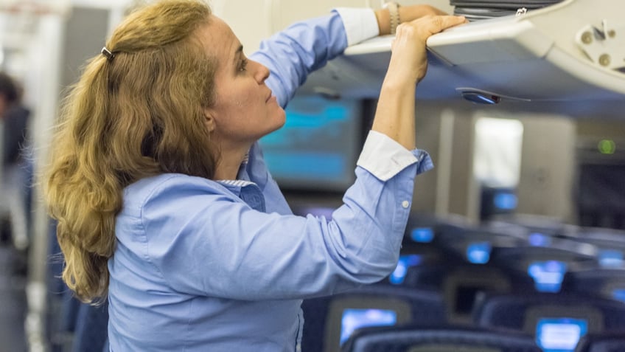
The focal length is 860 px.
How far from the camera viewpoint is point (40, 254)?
670 cm

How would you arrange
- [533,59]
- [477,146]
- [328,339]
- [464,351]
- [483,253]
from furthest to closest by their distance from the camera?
1. [477,146]
2. [483,253]
3. [328,339]
4. [464,351]
5. [533,59]

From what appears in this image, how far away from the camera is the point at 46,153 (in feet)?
6.13

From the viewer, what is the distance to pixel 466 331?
2061 millimetres

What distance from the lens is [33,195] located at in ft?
20.5

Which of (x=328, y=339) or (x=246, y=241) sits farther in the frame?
(x=328, y=339)

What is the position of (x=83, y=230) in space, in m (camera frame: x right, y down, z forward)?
(-0.42, 0.10, 1.57)

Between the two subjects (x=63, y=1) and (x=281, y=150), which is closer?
(x=63, y=1)

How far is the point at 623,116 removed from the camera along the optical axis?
114 inches

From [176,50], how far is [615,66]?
744 millimetres

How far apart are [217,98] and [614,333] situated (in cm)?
134

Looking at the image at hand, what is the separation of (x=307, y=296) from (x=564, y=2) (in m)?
0.63

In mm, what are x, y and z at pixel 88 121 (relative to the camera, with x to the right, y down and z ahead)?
(-415, -101, 1582)

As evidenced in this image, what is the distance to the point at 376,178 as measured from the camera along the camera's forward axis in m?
1.37

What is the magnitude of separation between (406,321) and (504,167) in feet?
22.5

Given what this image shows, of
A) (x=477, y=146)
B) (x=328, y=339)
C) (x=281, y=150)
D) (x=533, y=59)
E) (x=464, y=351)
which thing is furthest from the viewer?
(x=477, y=146)

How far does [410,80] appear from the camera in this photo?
1465 mm

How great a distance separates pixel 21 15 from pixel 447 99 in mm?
7045

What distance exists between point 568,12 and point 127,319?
96 cm

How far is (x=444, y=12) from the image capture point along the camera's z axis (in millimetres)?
2080

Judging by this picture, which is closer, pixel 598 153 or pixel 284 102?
pixel 284 102

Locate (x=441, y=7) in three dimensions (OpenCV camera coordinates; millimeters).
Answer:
(326, -425, 2154)

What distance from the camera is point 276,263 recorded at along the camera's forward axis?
1368 mm
